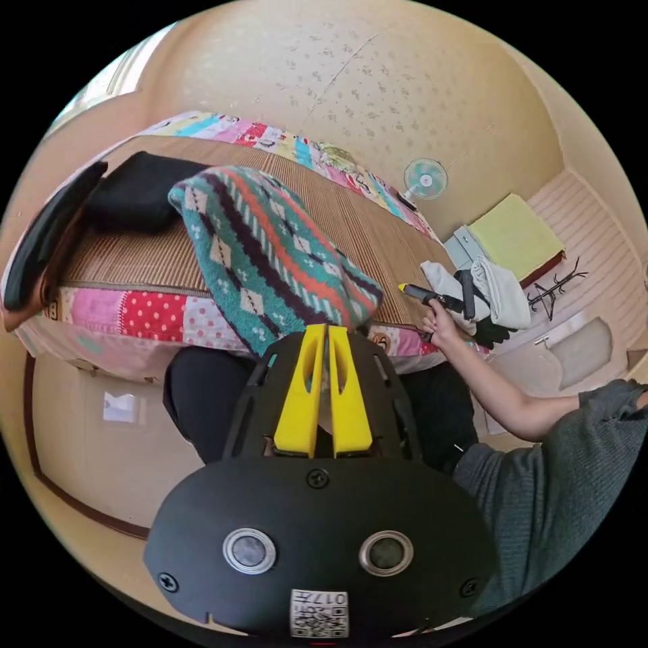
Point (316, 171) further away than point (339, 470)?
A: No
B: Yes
B: Yes

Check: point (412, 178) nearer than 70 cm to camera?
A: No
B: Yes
A: No

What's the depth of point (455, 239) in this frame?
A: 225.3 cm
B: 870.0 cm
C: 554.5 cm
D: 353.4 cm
A: 225.3 cm

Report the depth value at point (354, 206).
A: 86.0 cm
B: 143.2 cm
A: 86.0 cm

